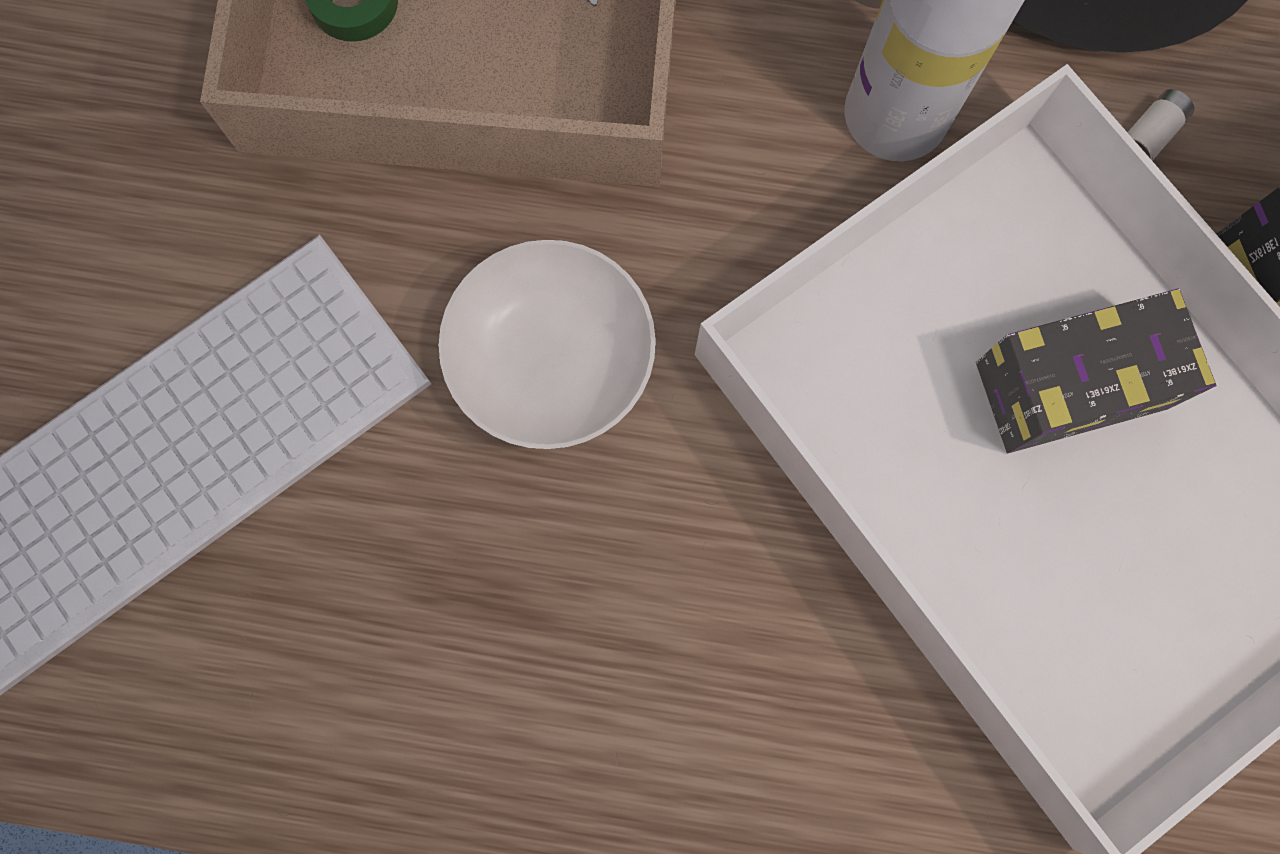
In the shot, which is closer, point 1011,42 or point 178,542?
point 178,542

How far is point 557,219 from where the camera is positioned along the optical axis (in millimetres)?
825

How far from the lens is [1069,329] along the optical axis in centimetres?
73.5

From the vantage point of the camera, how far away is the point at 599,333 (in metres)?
0.804

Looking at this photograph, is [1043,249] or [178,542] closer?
[178,542]

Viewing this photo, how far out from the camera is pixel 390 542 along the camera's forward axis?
77.8 cm

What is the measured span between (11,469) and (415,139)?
13.48 inches

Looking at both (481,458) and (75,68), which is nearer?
(481,458)

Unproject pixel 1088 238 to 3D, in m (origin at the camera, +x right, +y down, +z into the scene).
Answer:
(0.314, -0.132, 0.822)

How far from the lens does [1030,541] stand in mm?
779

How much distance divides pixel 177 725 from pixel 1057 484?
0.597m

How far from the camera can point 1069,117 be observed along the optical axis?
2.605 feet

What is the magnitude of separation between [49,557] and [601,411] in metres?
0.369

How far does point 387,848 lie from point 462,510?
0.218m

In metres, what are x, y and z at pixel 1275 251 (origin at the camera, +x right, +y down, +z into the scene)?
(0.395, -0.109, 0.730)

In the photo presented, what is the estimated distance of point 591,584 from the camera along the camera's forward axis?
0.774 meters

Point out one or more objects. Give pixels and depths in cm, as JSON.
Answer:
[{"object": "battery", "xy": [1162, 121], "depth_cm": 81.5}, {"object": "bowl", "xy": [547, 344], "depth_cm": 80.2}]

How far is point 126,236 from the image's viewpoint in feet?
2.690
